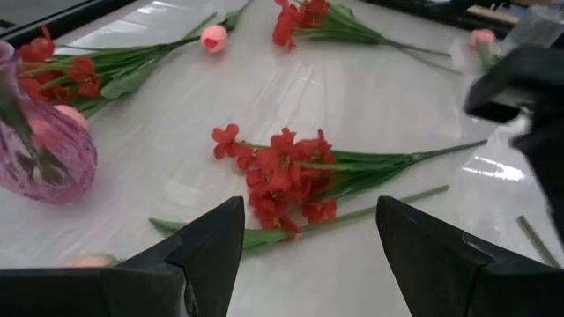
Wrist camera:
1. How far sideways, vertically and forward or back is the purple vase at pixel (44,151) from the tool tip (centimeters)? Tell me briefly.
16.2 cm to the left, 0.1 cm up and 7.2 cm forward.
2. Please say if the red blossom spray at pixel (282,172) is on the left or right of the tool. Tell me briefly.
Left!
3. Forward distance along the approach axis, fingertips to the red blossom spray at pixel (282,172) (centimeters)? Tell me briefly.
Approximately 7.0 cm.
